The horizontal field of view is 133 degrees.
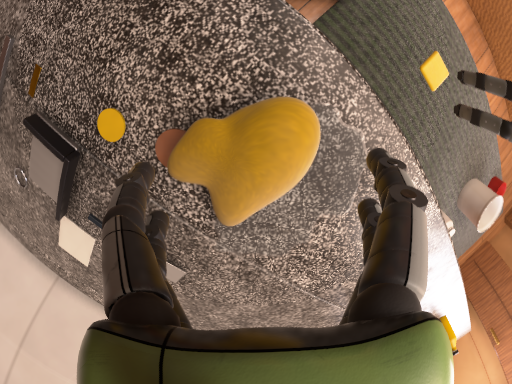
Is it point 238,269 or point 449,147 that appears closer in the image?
point 238,269

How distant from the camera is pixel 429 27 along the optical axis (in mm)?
774

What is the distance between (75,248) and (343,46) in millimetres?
1368

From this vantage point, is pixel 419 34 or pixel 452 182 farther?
pixel 452 182

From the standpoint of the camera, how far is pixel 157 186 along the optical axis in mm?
313

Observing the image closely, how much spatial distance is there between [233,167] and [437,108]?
1551mm

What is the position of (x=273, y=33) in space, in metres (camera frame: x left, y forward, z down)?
(-0.020, 0.209, -0.183)

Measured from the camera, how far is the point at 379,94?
3.413 ft

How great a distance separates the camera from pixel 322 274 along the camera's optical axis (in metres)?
0.42

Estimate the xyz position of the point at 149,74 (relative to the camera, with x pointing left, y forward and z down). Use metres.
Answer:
(0.135, 0.229, -0.148)

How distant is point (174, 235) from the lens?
0.36m

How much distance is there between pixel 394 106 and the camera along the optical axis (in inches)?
42.07

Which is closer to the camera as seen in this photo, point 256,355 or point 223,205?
point 256,355

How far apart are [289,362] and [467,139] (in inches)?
79.90

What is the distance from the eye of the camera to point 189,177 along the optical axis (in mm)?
284

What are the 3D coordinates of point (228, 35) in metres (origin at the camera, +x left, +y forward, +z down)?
(0.032, 0.210, -0.181)

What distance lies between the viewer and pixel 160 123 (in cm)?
26.4

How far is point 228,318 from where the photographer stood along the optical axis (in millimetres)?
520

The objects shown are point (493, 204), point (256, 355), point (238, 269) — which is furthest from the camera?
point (493, 204)

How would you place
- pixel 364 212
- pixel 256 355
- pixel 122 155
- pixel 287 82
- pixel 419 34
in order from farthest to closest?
pixel 419 34, pixel 122 155, pixel 287 82, pixel 364 212, pixel 256 355

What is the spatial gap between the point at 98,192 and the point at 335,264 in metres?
0.47

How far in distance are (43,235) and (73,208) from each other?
224 millimetres

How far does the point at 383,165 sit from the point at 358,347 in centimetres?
9.3
